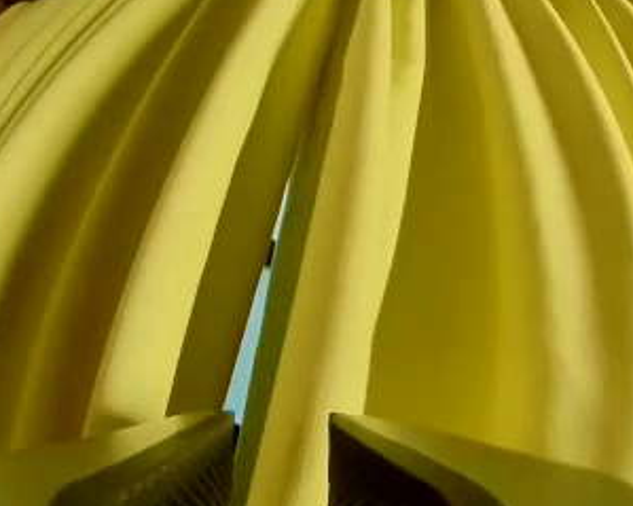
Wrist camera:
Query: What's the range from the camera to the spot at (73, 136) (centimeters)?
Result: Approximately 32.3 cm
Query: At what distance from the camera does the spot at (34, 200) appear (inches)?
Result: Approximately 11.4 in
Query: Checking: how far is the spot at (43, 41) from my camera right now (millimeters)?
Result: Approximately 477 mm
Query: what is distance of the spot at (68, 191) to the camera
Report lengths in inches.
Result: Approximately 12.3 in
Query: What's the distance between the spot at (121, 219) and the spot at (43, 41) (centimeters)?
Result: Approximately 63.3 cm
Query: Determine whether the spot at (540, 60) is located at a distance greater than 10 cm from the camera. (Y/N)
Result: Y
